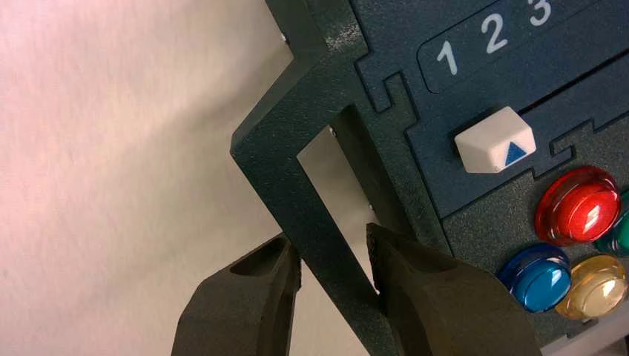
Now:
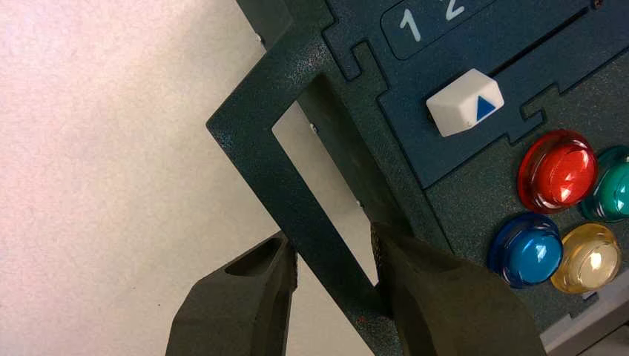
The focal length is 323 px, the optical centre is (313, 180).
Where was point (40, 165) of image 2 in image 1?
[64, 113]
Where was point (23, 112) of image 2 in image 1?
[51, 32]
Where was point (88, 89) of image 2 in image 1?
[154, 14]
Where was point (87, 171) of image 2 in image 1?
[131, 130]
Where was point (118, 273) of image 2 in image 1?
[147, 266]
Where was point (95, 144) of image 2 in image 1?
[148, 93]
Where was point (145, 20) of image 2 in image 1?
out of view
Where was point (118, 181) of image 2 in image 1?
[170, 148]
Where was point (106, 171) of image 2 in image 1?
[157, 133]
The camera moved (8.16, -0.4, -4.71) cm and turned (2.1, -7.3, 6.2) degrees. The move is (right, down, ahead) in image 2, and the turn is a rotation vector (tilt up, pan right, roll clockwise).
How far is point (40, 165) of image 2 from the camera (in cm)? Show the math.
Match in image 1: (64, 113)
Lens distortion: small
Corrected for the turn = (64, 113) rotated by (-2.1, 7.3, -6.2) degrees = (121, 153)
Shift in x = 121 - 40 = 81 px
Pixels from centre = 121 - 313 = -192 px
Depth = (focal length · move right - pixels from centre · move ahead) / shift = (323 · 8.16 - (-192) · (-4.71)) / 81 = (2635.68 - 904.32) / 81 = 1731.36 / 81 = 21.4 cm
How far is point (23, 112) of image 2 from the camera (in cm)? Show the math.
Match in image 1: (51, 32)
Lens distortion: small
Corrected for the turn = (51, 32) rotated by (-2.1, 7.3, -6.2) degrees = (104, 82)
Shift in x = 104 - 23 = 81 px
Pixels from centre = 104 - 313 = -209 px
Depth = (focal length · move right - pixels from centre · move ahead) / shift = (323 · 8.16 - (-209) · (-4.71)) / 81 = (2635.68 - 984.39) / 81 = 1651.29 / 81 = 20.4 cm
